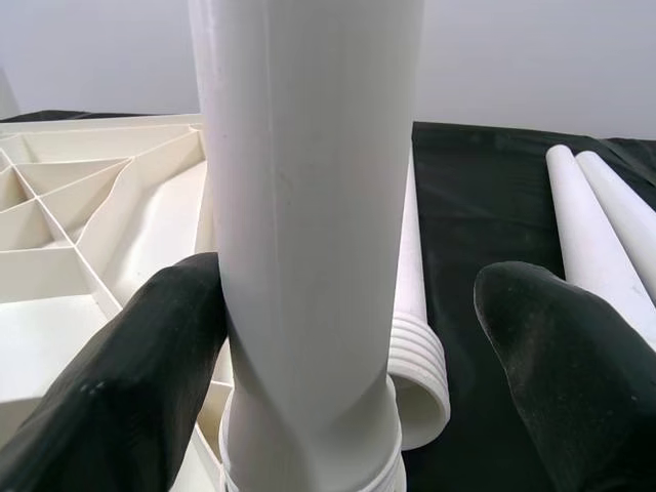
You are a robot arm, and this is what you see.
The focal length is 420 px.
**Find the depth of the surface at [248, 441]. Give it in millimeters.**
About 87 mm

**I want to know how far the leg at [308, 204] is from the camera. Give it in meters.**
About 0.063 m

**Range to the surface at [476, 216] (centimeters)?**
About 40.2 cm

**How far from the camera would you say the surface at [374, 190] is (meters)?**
About 0.066 m

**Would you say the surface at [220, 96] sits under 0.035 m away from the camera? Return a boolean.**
False

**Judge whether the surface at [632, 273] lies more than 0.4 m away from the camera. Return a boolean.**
False

